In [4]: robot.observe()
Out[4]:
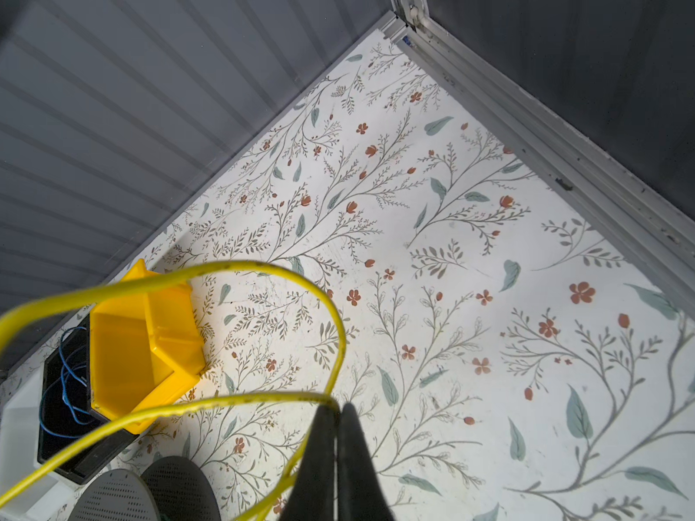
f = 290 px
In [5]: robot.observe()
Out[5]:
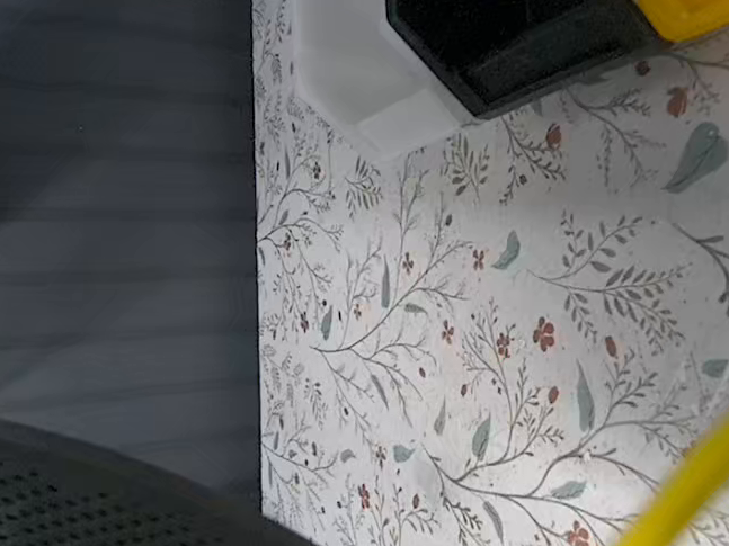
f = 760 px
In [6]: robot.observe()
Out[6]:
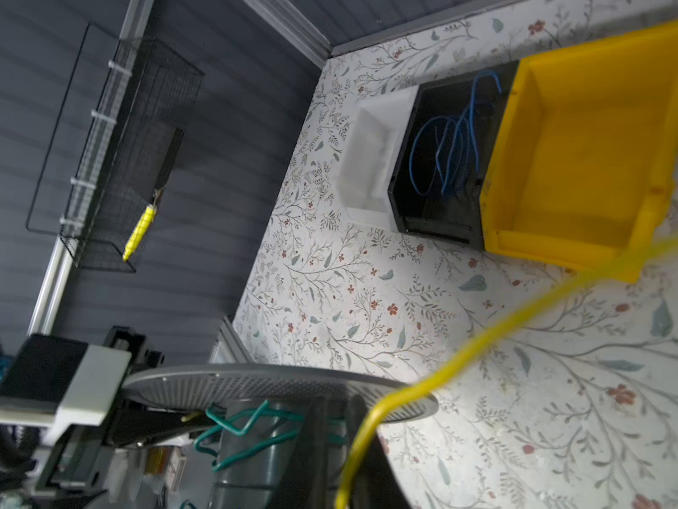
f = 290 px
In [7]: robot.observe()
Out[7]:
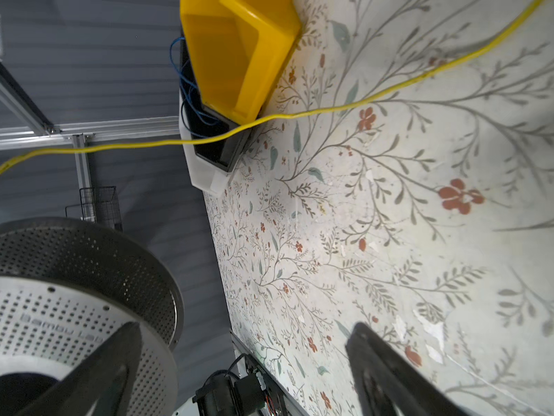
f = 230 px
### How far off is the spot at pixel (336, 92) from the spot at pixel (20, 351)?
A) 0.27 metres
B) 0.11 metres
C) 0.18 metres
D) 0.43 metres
A

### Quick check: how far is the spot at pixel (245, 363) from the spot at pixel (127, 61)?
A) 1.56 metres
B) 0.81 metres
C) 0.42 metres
B

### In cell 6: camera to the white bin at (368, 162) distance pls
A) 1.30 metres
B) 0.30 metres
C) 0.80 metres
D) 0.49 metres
D

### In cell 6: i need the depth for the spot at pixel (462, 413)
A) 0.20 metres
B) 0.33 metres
B

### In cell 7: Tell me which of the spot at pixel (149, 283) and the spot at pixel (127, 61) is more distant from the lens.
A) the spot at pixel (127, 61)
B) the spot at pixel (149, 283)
A

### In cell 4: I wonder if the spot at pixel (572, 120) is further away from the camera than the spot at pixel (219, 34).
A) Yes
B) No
B

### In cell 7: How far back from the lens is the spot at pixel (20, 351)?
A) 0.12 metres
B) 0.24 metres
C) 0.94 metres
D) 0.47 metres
A

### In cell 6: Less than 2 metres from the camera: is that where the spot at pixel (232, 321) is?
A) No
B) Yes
B

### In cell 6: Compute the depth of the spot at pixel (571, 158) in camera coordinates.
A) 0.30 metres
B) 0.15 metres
A

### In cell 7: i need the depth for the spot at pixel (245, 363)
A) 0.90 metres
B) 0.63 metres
B

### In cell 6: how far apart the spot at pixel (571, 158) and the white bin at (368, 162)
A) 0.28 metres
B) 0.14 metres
A

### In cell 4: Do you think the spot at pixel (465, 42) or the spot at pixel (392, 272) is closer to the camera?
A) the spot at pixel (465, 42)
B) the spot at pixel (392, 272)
B

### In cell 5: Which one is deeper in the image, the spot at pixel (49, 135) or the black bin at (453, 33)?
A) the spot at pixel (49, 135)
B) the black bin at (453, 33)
A

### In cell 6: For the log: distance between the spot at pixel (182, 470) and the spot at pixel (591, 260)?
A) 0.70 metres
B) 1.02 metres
B

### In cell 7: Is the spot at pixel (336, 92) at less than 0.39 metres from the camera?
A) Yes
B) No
A

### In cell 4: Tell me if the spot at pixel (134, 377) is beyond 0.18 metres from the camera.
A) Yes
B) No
A

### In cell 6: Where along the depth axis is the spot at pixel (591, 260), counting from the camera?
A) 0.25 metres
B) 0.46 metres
A

